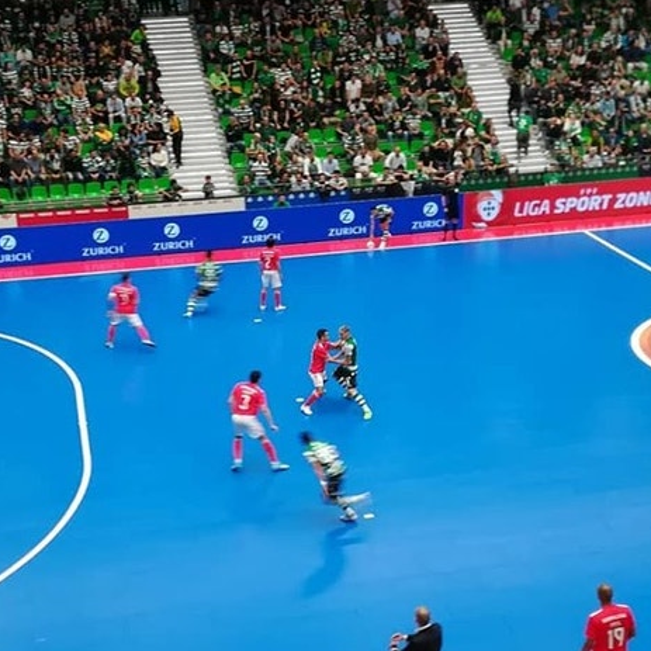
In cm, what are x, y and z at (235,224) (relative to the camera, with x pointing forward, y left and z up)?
(3287, 243, 272)

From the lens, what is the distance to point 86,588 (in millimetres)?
16125

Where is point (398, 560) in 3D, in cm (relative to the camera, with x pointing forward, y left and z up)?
(1670, -103, -329)

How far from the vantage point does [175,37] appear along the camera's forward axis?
140 feet

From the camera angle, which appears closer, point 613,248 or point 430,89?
point 613,248

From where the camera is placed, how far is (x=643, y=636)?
584 inches

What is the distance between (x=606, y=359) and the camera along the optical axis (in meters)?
24.0

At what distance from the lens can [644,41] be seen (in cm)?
4384

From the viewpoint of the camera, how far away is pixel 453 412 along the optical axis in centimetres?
2174

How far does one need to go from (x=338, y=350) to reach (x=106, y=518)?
217 inches

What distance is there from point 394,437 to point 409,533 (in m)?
3.43

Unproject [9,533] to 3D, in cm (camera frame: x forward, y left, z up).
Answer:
(1760, 467, -307)

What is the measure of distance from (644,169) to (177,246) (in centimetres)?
1435

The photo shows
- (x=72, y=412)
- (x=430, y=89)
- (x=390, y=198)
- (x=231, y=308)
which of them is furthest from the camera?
(x=430, y=89)

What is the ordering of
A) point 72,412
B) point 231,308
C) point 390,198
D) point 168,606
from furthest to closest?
point 390,198 > point 231,308 > point 72,412 > point 168,606

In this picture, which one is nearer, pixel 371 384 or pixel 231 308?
pixel 371 384

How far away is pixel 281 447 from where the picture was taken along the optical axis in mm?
20452

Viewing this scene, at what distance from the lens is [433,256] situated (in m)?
32.3

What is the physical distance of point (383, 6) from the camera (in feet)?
144

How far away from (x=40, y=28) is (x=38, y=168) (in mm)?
7910

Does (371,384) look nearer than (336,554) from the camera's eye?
No

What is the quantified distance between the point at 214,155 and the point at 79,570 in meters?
23.0

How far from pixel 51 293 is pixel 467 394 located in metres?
11.7
